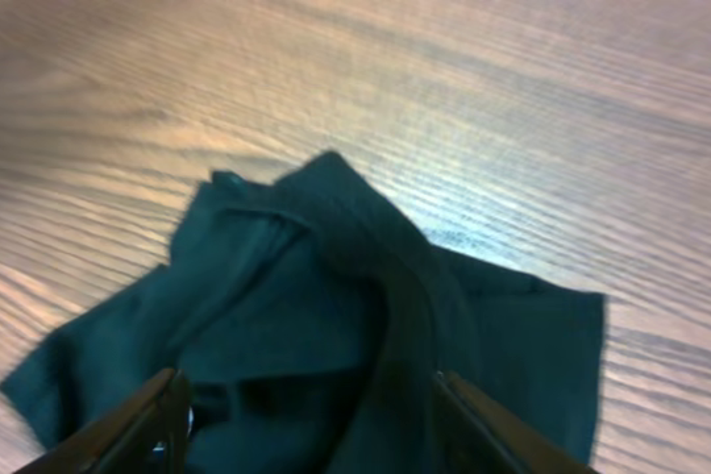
* **approach-axis distance from fingertips to the black cloth near column 308, row 310:** 8.6 cm.
